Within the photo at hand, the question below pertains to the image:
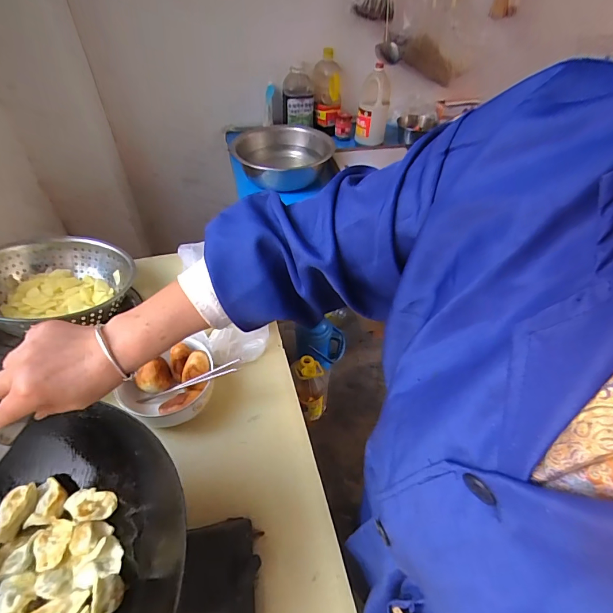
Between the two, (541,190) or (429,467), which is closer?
(541,190)

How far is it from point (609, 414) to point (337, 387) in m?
1.495

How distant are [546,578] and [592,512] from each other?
57 millimetres

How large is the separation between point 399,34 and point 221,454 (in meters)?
1.559

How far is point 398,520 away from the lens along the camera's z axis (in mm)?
283

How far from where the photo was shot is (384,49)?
146.0 centimetres

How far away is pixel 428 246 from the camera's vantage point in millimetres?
286

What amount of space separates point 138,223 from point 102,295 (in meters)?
0.789

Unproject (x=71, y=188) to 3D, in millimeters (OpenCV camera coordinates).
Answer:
(-866, -433, 1411)

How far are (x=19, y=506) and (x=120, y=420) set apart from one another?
0.157 m

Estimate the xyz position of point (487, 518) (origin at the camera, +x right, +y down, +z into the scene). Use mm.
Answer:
(103, 121, 218)

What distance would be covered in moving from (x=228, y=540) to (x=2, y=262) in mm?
769

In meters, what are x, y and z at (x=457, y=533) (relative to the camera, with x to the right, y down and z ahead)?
(0.093, 0.140, 0.236)

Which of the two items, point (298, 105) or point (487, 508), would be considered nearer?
point (487, 508)

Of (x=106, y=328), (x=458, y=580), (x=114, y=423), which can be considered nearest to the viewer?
(x=458, y=580)

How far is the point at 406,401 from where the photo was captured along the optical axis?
296 mm

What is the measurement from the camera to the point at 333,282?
36.1 centimetres

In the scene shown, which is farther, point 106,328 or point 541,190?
point 106,328

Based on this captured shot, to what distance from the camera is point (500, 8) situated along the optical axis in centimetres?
143.3

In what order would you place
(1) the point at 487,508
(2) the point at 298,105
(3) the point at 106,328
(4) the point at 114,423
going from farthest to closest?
(2) the point at 298,105
(4) the point at 114,423
(3) the point at 106,328
(1) the point at 487,508

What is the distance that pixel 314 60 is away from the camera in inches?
58.99

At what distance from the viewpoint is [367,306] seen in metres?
0.416

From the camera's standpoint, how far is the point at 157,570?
20.97 inches
